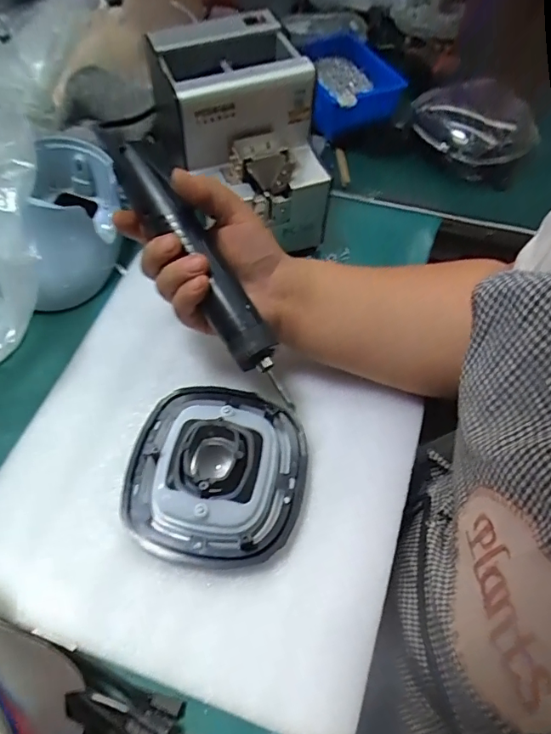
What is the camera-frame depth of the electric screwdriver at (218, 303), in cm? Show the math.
Opposite edges: (101, 127), (293, 408)
True span across the line of sight ≈ 24.7 cm
Span in the image = √((293 - 101)² + (408 - 127)²) = 340 px
Focal length ≈ 480 px
Depth = focal length · true span / span in the image = 480 · 24.7 / 340 = 34.9 cm
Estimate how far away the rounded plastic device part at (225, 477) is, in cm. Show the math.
Opposite edges: (124, 477), (307, 477)
True span across the line of sight ≈ 13.7 cm
Span in the image = 307 - 124 = 183 px
Depth = focal length · true span / span in the image = 480 · 13.7 / 183 = 35.9 cm
